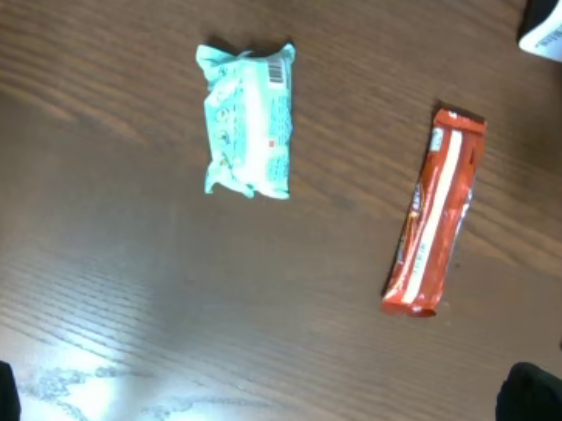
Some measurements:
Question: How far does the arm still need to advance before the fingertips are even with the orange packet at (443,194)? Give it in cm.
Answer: 33.2 cm

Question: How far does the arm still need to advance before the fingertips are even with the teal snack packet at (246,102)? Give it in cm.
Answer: 31.2 cm

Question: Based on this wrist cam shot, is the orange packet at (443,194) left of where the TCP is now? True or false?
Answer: False

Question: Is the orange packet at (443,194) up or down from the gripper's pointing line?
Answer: Down

